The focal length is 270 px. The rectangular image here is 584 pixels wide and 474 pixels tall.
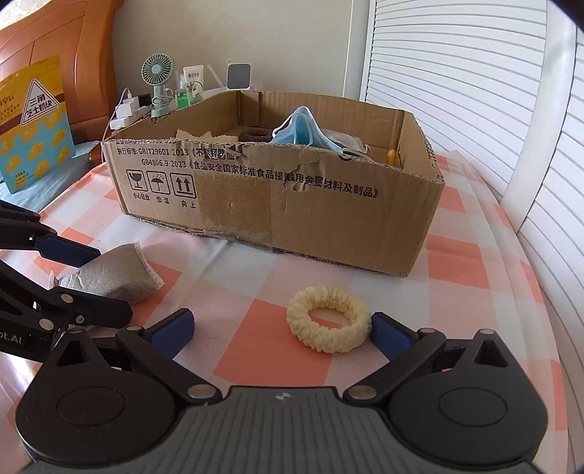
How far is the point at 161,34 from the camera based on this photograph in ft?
2.077

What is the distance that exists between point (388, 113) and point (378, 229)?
9.52 inches

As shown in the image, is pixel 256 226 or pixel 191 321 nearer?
pixel 191 321

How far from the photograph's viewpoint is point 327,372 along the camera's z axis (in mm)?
127

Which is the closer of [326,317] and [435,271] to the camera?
[326,317]

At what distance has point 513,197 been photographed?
254mm

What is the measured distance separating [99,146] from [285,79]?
25.03 inches

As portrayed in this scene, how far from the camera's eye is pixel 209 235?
0.649 feet

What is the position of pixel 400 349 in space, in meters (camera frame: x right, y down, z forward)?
(0.050, 0.044, 0.105)

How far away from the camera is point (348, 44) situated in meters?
0.723

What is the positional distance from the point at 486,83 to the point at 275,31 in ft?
2.303

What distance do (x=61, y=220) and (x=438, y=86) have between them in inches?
26.28

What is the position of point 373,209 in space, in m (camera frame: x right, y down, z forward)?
(0.049, -0.022, 0.143)

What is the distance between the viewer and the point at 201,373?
123 millimetres

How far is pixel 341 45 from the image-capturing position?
0.726 metres

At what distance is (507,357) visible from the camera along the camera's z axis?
0.210ft

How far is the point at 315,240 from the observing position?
0.560 feet

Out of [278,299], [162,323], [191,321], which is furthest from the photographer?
[278,299]

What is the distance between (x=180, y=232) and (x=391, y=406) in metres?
0.195

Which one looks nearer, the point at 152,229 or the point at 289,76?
the point at 152,229

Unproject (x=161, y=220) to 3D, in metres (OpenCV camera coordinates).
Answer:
(-0.102, -0.024, 0.207)

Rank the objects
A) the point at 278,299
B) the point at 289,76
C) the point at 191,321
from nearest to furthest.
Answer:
the point at 191,321 → the point at 278,299 → the point at 289,76

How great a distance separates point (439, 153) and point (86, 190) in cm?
53.2
